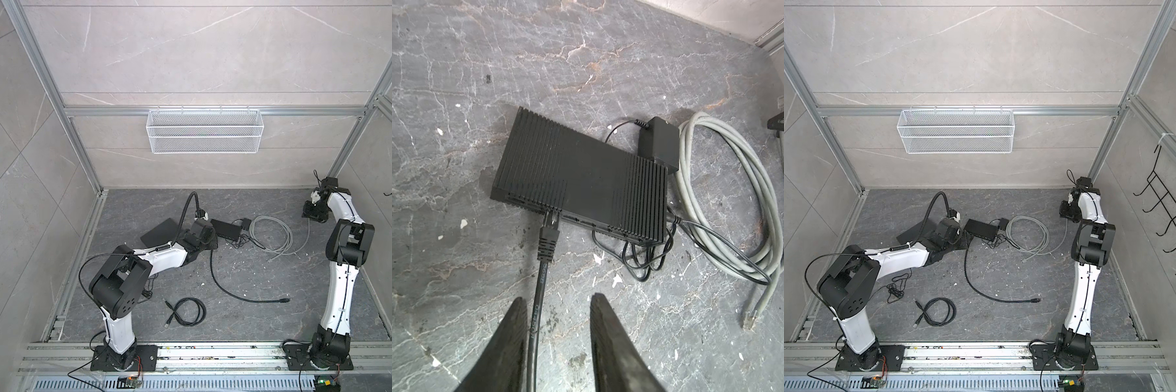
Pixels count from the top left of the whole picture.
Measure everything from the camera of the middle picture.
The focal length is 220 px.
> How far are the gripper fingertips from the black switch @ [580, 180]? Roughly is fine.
10 cm
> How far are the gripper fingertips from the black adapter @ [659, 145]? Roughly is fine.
19 cm
